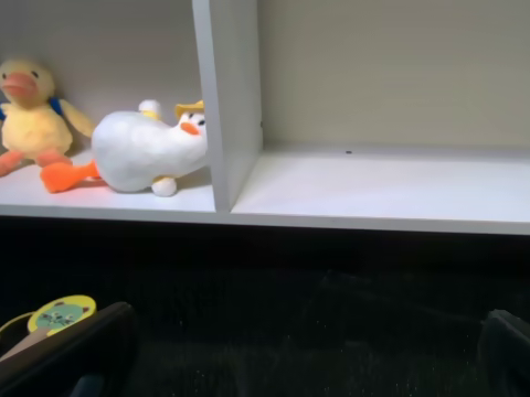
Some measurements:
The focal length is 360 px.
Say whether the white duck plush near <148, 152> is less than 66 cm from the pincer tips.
yes

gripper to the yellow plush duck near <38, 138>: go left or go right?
left

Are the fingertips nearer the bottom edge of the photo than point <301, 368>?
no

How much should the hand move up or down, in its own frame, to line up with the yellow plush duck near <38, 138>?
down 5.0 cm

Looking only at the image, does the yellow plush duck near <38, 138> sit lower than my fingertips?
no

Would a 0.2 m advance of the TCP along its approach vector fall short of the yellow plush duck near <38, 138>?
yes

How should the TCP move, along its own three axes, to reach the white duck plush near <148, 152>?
left 15.7 cm, then down 4.7 cm, then forward 24.6 cm

